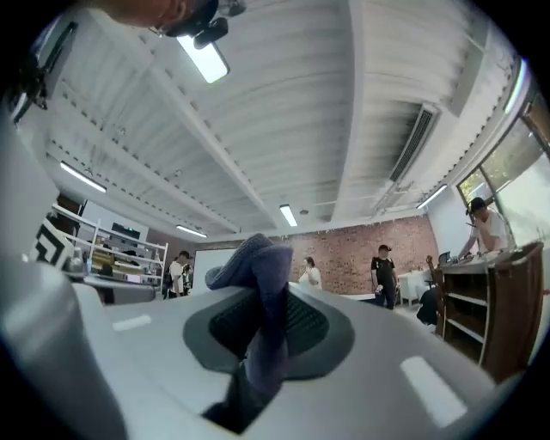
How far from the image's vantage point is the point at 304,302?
6.9cm

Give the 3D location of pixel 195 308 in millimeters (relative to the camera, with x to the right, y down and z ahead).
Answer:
(-41, 48, 52)

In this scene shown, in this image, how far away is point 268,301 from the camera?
86mm

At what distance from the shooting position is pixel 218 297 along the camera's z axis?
0.066 m

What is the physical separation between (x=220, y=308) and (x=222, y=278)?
31 millimetres

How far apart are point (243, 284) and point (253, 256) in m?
0.024

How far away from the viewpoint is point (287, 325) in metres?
0.082

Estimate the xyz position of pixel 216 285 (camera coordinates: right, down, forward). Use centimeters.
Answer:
(-4.5, 5.5, 8.8)

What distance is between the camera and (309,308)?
6.4cm

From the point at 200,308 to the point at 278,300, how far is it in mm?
56

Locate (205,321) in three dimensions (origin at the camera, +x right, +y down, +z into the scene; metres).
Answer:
(-0.032, 0.051, 0.047)

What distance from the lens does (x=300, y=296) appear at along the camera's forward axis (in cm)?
7.5

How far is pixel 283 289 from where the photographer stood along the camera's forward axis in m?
0.089

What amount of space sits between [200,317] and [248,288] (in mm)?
39

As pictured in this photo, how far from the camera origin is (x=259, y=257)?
87mm

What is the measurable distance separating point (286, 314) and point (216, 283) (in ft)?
0.195

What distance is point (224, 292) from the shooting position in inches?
2.83
